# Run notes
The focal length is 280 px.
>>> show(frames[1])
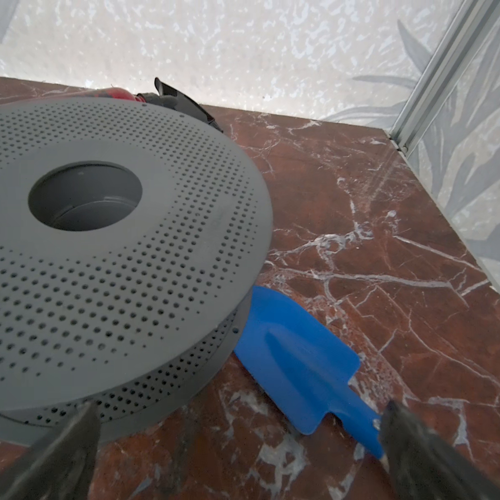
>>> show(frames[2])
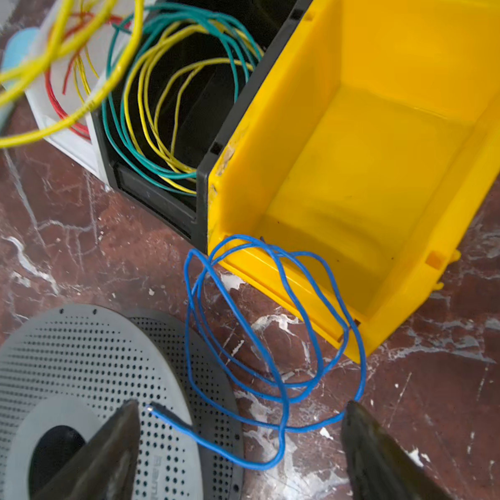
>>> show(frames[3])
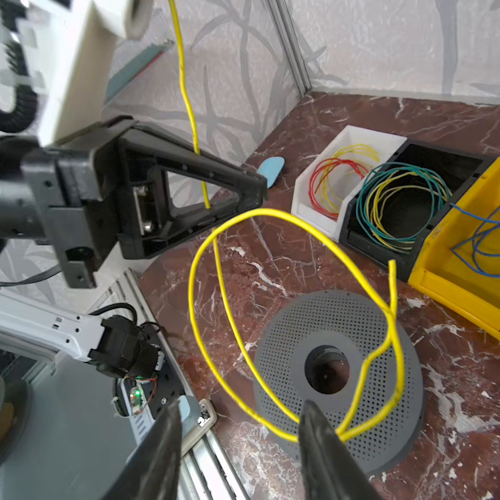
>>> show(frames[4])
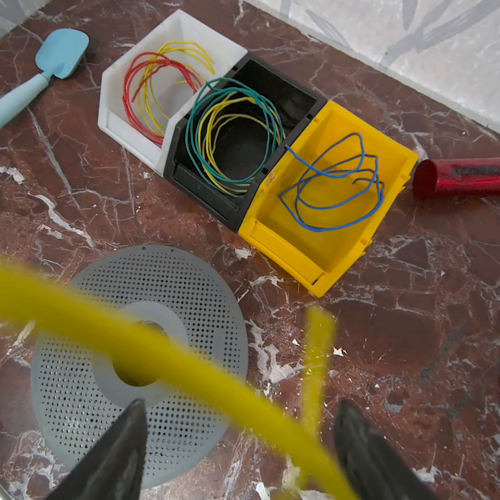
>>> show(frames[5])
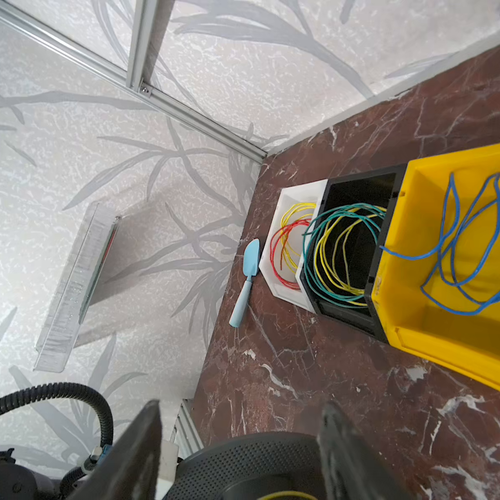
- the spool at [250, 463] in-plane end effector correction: 13 mm right, 168 mm down.
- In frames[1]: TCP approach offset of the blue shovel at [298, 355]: 68 mm.
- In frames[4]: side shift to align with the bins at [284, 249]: 57 mm right.
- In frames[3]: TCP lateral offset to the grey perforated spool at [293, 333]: 82 mm right.
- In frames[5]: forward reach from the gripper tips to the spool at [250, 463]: 75 mm.
